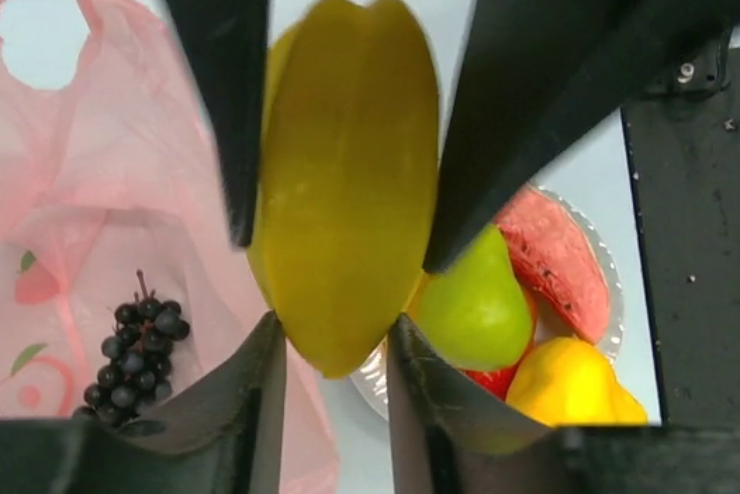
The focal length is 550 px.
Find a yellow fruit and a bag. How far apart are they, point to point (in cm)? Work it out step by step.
Yellow fruit: pixel (348, 173), depth ≈ 11.4 cm
Bag: pixel (33, 197), depth ≈ 40.6 cm
Gap across the image ≈ 23.8 cm
Depth gap = 40.6 − 11.4 = 29.2 cm
Straight-line distance = √(gap across the image² + depth gap²) = √(23.8² + 29.2²) = 37.7 cm
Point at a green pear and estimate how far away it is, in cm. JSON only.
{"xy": [473, 314], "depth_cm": 31.4}
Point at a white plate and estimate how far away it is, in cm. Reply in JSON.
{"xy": [370, 377], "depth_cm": 40.3}
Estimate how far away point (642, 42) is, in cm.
8.1
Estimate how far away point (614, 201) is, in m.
0.440
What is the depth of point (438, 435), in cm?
7.2
